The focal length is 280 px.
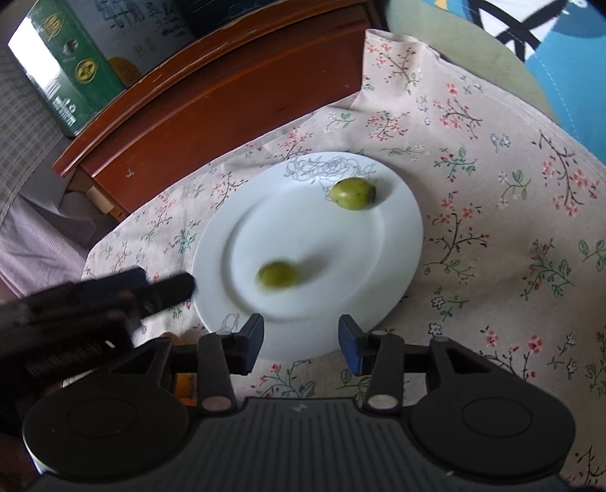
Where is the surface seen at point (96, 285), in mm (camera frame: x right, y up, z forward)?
(-142, -21, 159)

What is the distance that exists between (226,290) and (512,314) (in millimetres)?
221

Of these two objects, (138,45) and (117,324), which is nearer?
(117,324)

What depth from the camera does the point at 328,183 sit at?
26.2 cm

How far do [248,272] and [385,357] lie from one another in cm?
17.8

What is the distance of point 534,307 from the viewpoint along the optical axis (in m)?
0.136

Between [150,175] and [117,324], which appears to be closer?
[117,324]

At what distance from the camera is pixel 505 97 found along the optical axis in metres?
0.128

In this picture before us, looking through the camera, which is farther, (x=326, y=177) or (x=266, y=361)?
(x=326, y=177)

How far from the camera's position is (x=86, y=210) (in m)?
0.481

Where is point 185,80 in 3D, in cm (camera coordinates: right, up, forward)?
(-13.1, 19.9, 25.8)

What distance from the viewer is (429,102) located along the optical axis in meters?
0.230

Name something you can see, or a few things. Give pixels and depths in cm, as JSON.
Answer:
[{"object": "floral cloth", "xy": [474, 197], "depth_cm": 19.6}, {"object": "white plate", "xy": [341, 303], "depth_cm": 19.1}]

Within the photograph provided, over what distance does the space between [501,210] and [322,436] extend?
21.3 centimetres

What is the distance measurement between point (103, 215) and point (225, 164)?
1.300 feet

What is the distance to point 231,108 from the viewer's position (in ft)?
1.000

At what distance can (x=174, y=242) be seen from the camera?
31.7cm

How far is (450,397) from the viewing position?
55mm
